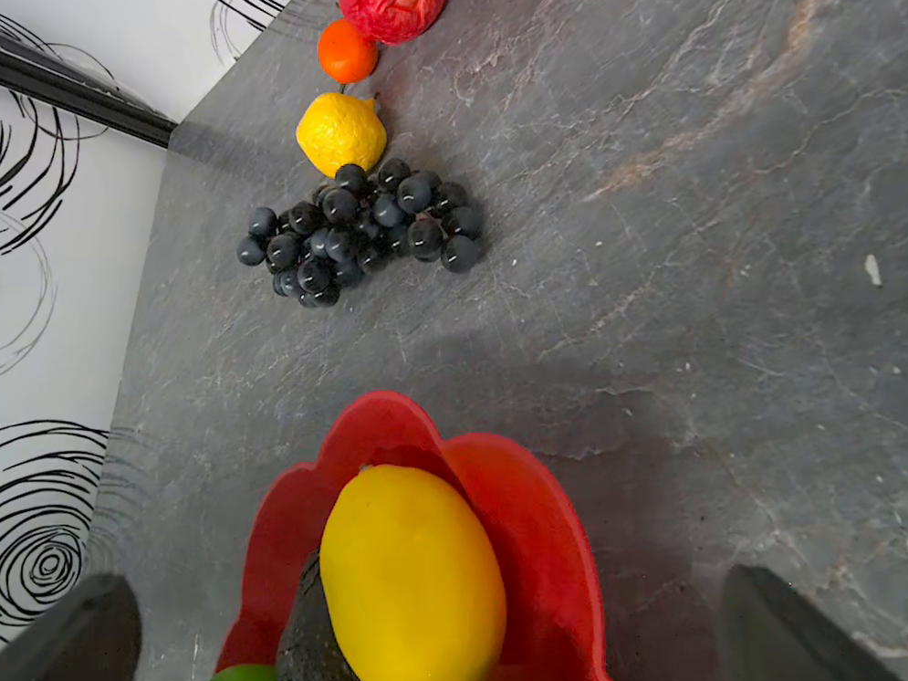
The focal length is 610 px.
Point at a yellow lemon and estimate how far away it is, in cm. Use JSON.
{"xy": [405, 556], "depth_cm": 21.9}
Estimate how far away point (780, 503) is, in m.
0.186
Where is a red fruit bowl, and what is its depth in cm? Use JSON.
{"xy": [539, 609], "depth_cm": 22.9}
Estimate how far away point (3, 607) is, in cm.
67.8
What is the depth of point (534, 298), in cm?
28.0
